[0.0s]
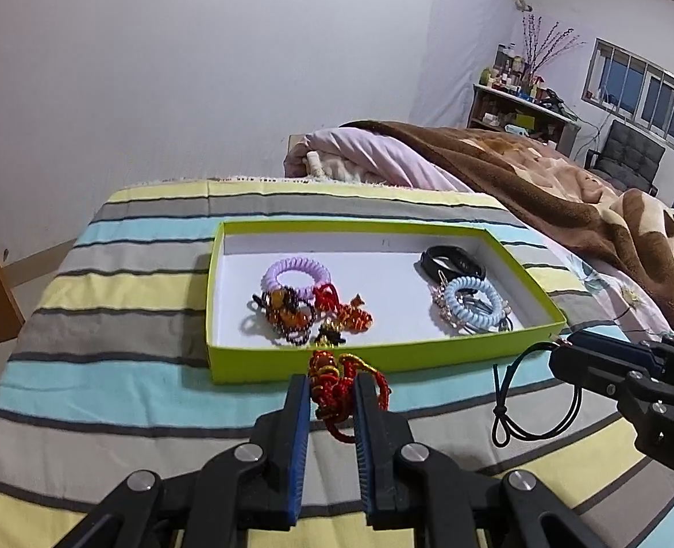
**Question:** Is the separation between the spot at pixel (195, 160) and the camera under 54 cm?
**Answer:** No

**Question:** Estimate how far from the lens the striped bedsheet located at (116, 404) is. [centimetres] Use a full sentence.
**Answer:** The photo places the striped bedsheet located at (116, 404) at a depth of 17.2 cm.

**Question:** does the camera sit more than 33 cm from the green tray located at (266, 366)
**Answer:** No

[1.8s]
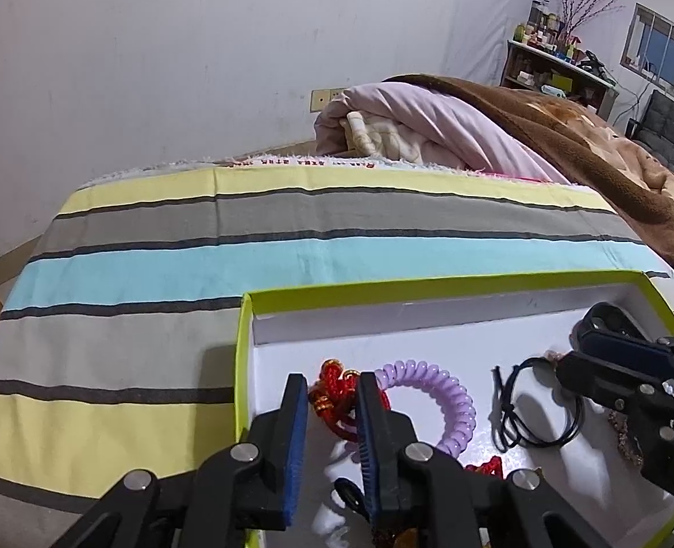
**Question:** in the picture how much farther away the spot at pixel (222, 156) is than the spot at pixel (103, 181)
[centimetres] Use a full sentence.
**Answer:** With the spot at pixel (103, 181) set to zero depth, the spot at pixel (222, 156) sits at 88.4 cm.

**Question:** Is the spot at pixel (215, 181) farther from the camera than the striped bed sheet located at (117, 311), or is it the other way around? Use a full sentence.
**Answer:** As for the spot at pixel (215, 181) and the striped bed sheet located at (117, 311), the farther away is the spot at pixel (215, 181).

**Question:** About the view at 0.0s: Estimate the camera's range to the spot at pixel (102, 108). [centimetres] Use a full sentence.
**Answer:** The distance between the camera and the spot at pixel (102, 108) comes out to 86.9 cm.

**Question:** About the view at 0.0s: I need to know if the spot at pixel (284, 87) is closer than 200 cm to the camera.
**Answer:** Yes

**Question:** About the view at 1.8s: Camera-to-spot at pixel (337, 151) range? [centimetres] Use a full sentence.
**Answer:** The depth of the spot at pixel (337, 151) is 61.9 cm.

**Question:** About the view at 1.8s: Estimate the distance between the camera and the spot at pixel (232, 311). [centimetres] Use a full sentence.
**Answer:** The spot at pixel (232, 311) has a depth from the camera of 17.1 cm.

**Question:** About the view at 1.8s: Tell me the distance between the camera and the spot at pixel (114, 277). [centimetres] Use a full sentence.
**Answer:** The distance from the camera to the spot at pixel (114, 277) is 17.6 cm.

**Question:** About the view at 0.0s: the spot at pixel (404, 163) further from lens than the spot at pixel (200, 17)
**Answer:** No

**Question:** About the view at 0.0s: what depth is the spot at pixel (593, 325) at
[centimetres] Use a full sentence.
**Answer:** The z-distance from the camera to the spot at pixel (593, 325) is 30.1 cm.

